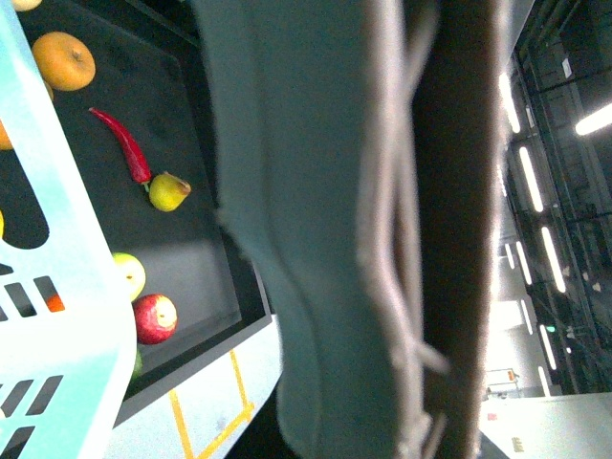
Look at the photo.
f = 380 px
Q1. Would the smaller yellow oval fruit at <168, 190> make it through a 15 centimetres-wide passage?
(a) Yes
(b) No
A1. (a) Yes

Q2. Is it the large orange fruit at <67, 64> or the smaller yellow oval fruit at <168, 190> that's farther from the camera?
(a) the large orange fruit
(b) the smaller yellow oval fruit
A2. (b) the smaller yellow oval fruit

